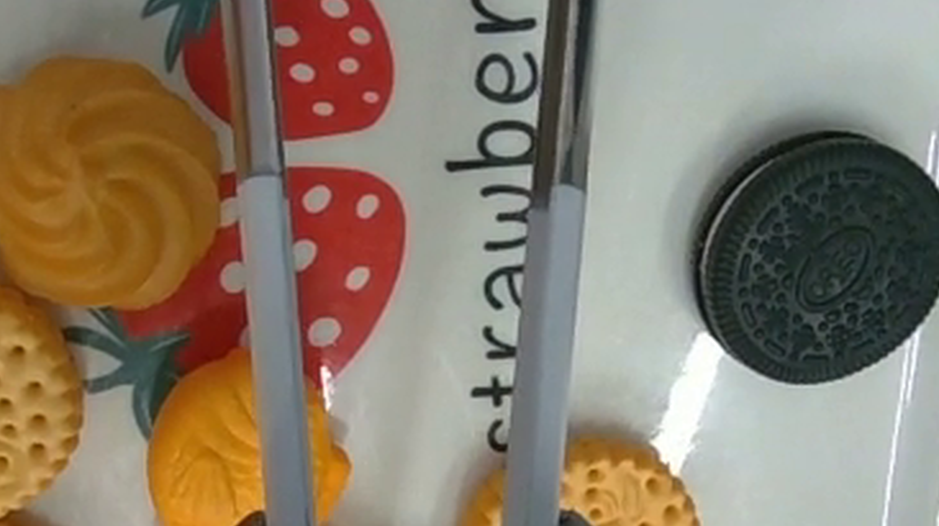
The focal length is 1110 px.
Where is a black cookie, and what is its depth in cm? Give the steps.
Location: (827, 221)
Edges: (727, 350), (912, 165)
Size in pixels = √((912 − 727)² + (350 − 165)²) = 262 px
True size ≈ 4.5 cm
Depth = focal length × true size / size in pixels = 1110 × 4.5 / 262 = 19.1 cm
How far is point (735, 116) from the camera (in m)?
0.198
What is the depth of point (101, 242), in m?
0.177
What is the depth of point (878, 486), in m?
0.235
